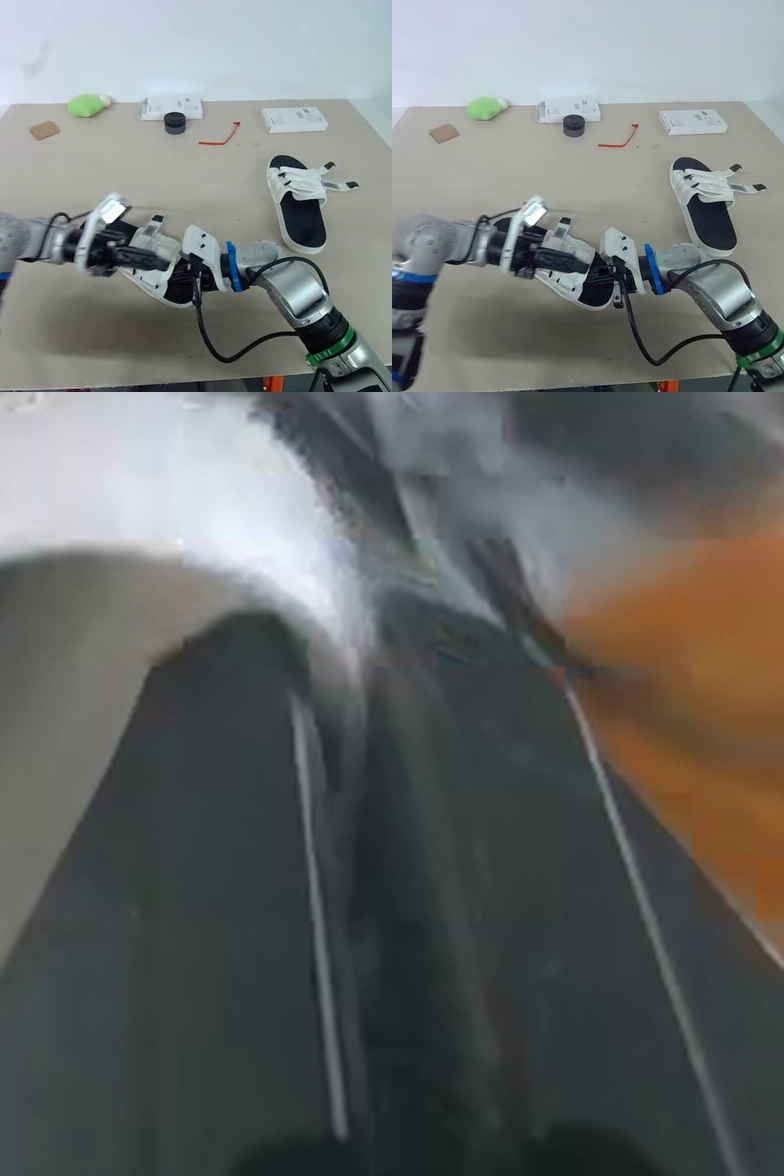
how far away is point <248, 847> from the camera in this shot Close to 6.8 centimeters.
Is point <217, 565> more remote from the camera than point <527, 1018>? yes
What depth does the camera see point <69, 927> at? It's about 6.6 centimeters away.
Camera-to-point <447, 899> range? 6.7 centimeters.
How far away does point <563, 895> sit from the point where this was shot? Close to 6.7 centimeters.
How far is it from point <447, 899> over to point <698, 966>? Roughly 1.0 centimeters in a straight line.
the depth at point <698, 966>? Depth: 6.6 centimeters.
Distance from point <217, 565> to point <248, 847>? Straight line: 2.2 centimeters.
